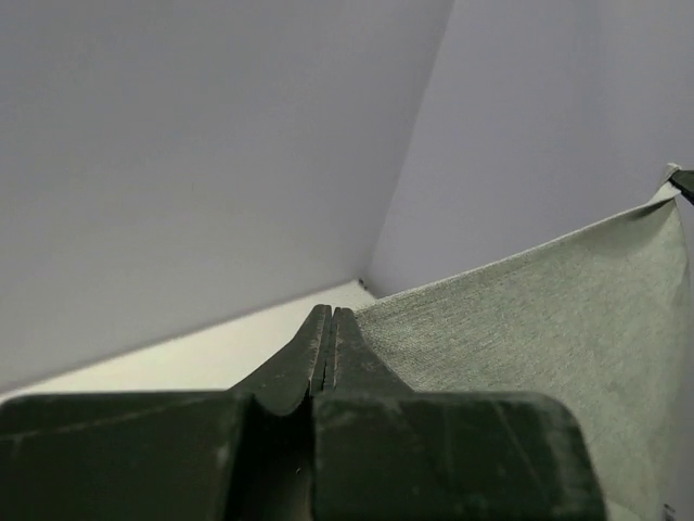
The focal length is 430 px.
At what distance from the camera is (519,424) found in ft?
0.106

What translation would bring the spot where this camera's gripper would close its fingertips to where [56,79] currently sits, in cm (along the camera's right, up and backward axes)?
(-32.8, 22.9, -32.8)

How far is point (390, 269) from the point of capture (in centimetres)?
115.4

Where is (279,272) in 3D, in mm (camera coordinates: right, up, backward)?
(-161, -14, -965)

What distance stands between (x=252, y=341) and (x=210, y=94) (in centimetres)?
46.0

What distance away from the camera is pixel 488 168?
890 mm

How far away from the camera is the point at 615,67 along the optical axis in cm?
68.3

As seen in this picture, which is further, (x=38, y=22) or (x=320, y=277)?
(x=320, y=277)

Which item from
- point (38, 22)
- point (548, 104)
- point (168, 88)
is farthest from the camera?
point (548, 104)

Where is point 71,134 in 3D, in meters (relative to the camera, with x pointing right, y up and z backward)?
(-0.345, 0.164, -0.519)

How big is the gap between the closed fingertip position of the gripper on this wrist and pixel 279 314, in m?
0.803

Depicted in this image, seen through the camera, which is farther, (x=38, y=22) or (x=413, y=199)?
(x=413, y=199)

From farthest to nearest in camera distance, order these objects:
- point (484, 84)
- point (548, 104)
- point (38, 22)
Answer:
point (484, 84), point (548, 104), point (38, 22)

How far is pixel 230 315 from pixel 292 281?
0.178 metres

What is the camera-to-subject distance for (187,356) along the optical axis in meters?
0.769

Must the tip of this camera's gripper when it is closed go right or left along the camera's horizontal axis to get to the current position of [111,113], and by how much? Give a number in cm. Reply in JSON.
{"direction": "left", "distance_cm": 29.9}

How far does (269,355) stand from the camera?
0.826 meters

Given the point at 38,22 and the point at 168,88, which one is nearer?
the point at 38,22

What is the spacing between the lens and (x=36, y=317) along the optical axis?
24.80 inches

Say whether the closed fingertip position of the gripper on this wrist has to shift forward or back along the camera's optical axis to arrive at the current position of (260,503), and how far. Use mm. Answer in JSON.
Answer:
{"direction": "back", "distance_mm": 103}

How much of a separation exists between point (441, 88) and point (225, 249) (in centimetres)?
57.8

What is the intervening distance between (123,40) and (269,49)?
0.676 feet

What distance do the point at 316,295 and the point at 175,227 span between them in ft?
1.348

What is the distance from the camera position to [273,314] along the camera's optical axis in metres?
0.929

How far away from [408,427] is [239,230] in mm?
808

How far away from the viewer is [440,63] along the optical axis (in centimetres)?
91.2

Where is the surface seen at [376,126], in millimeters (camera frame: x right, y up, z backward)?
(56, 295, -893)
